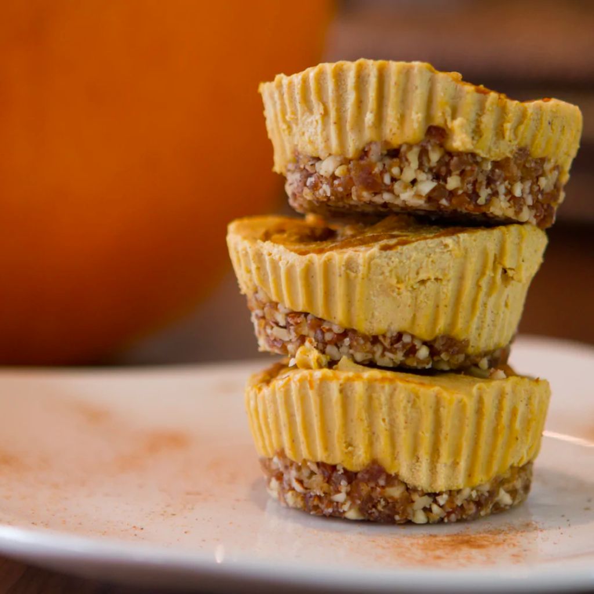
1. Work out which of the pumpkin cheesecake bite at <416, 145> and the spot at pixel <196, 475> is closer to the camera.
The pumpkin cheesecake bite at <416, 145>.
2. i need the depth for the spot at pixel <575, 494>
In mm, please.
310 mm.
3. please estimate depth for the nut crust at <386, 493>
In mm, please.
290 mm.
4. Depth estimate for the spot at pixel <220, 422>, please. In mm, please.
382 mm.
5. Under 700 mm from the camera, the spot at pixel <419, 451>?
Yep.
6. What is the Euclidean distance between the nut crust at <386, 493> and the pumpkin cheesecake bite at <416, 145> in mm?
71 mm.
7. The spot at pixel <419, 451> is how far from the spot at pixel <575, 494> in mm?
43 mm.
